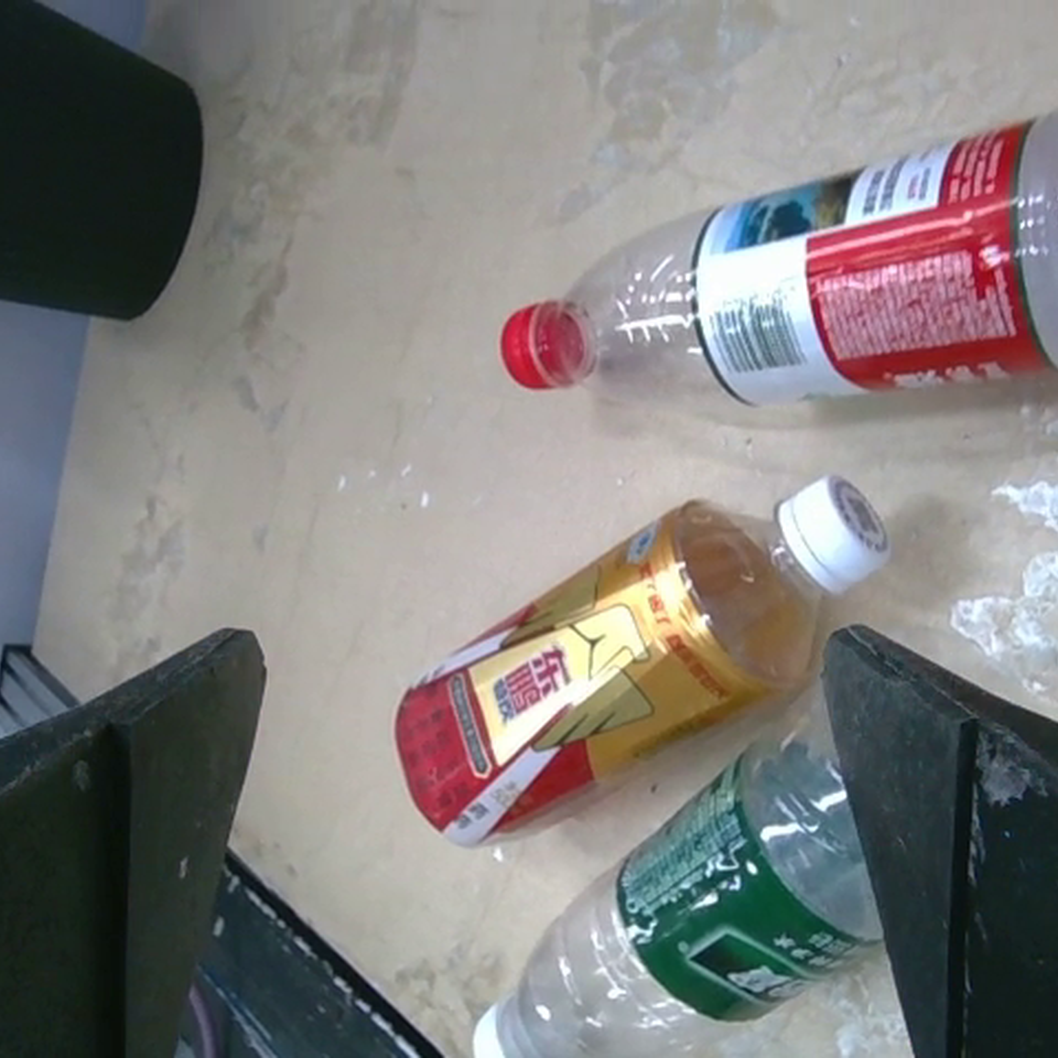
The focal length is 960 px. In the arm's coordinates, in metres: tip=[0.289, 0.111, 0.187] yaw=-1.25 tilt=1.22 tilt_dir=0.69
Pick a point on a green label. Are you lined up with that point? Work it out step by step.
Green label: pixel (730, 942)
Spot straight below the gripper: (980, 670)
Error right in the picture ≈ -0.047 m
Error up in the picture ≈ -0.072 m
Picture right, in the arm's axes = (cos(yaw), sin(yaw)) = (cos(-1.25), sin(-1.25)) = (0.315, -0.949)
Picture up, in the arm's axes = (-sin(yaw), cos(yaw)) = (0.949, 0.315)
Move = error right × picture right + error up × picture up = -0.047 × (0.315, -0.949) + (-0.072) × (0.949, 0.315) = (-0.083, 0.022) m
Target = tip + move = (0.289, 0.111) + (-0.083, 0.022) = (0.206, 0.133) m
Distance to move = √((-0.083)² + 0.022²) = 0.086 m
Lined up (within 0.02 m)? 0.086 ≥ 0.02, so no
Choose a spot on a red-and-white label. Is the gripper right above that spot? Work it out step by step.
Red-and-white label: pixel (860, 296)
Spot straight below the gripper: (980, 670)
Error right in the picture ≈ 0.002 m
Error up in the picture ≈ 0.092 m
Picture right, in the arm's axes = (cos(yaw), sin(yaw)) = (cos(-1.25), sin(-1.25)) = (0.315, -0.949)
Picture up, in the arm's axes = (-sin(yaw), cos(yaw)) = (0.949, 0.315)
Move = error right × picture right + error up × picture up = 0.002 × (0.315, -0.949) + 0.092 × (0.949, 0.315) = (0.088, 0.027) m
Target = tip + move = (0.289, 0.111) + (0.088, 0.027) = (0.377, 0.138) m
Distance to move = √(0.088² + 0.027²) = 0.092 m
Lined up (within 0.02 m)? 0.092 ≥ 0.02, so no
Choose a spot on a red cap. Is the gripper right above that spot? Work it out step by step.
Red cap: pixel (543, 336)
Spot straight below the gripper: (980, 670)
Error right in the picture ≈ -0.125 m
Error up in the picture ≈ 0.122 m
Picture right, in the arm's axes = (cos(yaw), sin(yaw)) = (cos(-1.25), sin(-1.25)) = (0.315, -0.949)
Picture up, in the arm's axes = (-sin(yaw), cos(yaw)) = (0.949, 0.315)
Move = error right × picture right + error up × picture up = -0.125 × (0.315, -0.949) + 0.122 × (0.949, 0.315) = (0.076, 0.157) m
Target = tip + move = (0.289, 0.111) + (0.076, 0.157) = (0.365, 0.268) m
Distance to move = √(0.076² + 0.157²) = 0.174 m
Lined up (within 0.02 m)? 0.174 ≥ 0.02, so no
